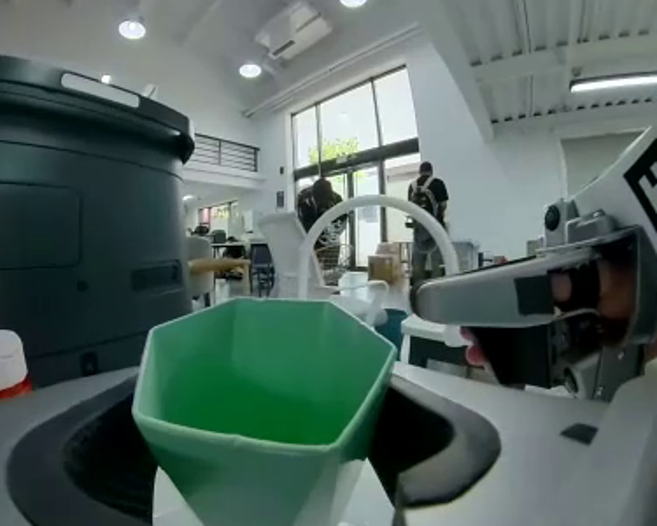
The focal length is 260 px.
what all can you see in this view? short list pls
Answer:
An open container up front, a big dark bin-like unit on the left, a handheld device on the right, and chairs, boxes and two people near tall windows.
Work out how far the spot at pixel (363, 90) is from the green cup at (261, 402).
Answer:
6.40 metres
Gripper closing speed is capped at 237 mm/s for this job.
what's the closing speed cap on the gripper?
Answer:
The gripper closing speed is capped at 237 mm/s.
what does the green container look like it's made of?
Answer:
It looks like thin, smooth plastic.
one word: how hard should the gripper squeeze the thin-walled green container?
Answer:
Gently
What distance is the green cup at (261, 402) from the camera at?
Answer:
0.12 metres
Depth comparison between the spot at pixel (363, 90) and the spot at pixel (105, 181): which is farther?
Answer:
the spot at pixel (363, 90)
